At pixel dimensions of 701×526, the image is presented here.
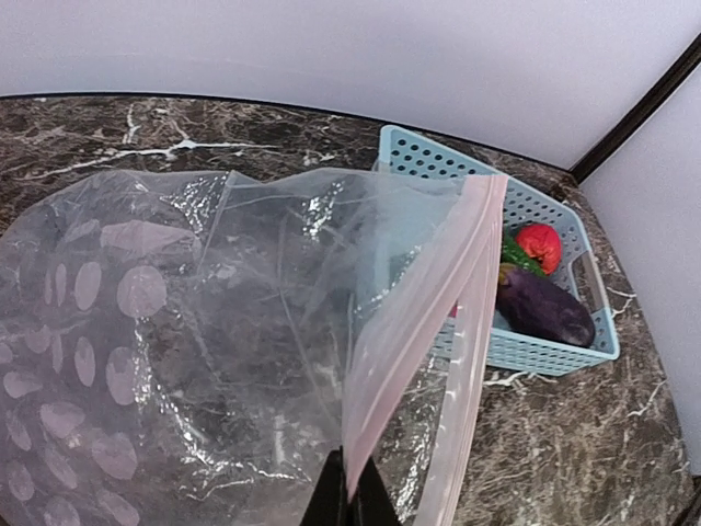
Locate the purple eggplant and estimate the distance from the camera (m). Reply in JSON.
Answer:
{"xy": [544, 309], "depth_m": 0.341}

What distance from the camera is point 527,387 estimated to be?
0.36 m

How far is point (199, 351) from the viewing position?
0.27m

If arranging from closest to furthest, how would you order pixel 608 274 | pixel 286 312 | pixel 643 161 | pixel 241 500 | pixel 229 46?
pixel 241 500 < pixel 286 312 < pixel 229 46 < pixel 608 274 < pixel 643 161

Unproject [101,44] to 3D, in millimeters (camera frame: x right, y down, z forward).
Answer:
(-287, -262, 332)

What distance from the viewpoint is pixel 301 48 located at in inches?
16.44

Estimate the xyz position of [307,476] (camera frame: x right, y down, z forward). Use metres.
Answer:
(-0.025, 0.155, 0.245)

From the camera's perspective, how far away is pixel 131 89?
1.312 ft

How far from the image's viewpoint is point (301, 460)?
251 mm

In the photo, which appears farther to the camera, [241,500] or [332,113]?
[332,113]

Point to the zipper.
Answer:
(429, 316)

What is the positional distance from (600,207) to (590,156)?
0.12 m

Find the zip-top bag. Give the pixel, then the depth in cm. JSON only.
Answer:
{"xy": [164, 351], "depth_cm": 25.3}

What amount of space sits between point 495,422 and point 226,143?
40.5 cm

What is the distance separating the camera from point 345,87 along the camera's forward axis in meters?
0.48

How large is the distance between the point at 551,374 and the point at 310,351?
0.28 metres

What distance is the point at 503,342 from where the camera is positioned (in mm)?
288

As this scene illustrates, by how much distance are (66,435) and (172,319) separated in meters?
0.12

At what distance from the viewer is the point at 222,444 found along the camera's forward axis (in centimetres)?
23.9

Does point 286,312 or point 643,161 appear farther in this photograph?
point 643,161
